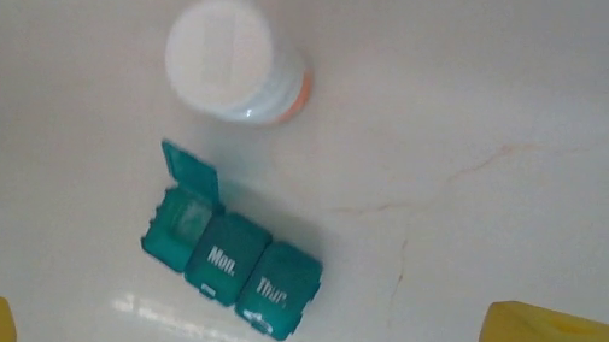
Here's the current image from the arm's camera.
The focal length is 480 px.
Operator: wrist camera vertical offset from the gripper axis to the white cap at (220, 55)
1) down: 2.9 cm
2) up: 2.9 cm
Robot: 2)
Operator: Could you tell me how far to the left or right the white cap at (220, 55) is from the fingers?
Robot: Left: 0.9 cm.
Operator: Tell me whether the jaws would still fall short of the white cap at (220, 55) once pushed 4 cm along their axis.
1) No
2) Yes
Robot: 2)
